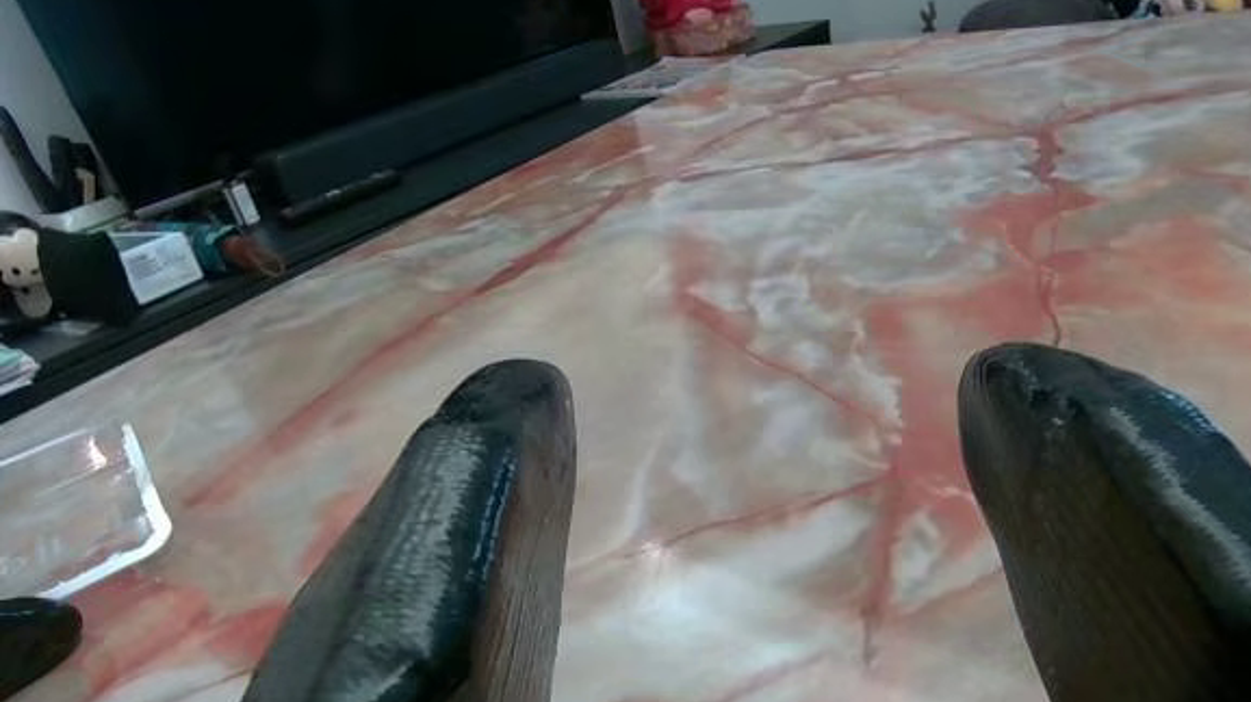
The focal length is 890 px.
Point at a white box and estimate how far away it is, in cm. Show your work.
Location: (161, 265)
Endpoints: (126, 270), (189, 245)
Size in pixels = √((189 - 126)² + (270 - 245)²) = 68 px
Actual size ≈ 7.4 cm
Distance = focal length · actual size / size in pixels = 890 · 7.4 / 68 = 96.9 cm
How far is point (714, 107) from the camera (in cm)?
63.2
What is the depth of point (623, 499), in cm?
24.2
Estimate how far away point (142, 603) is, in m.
0.246
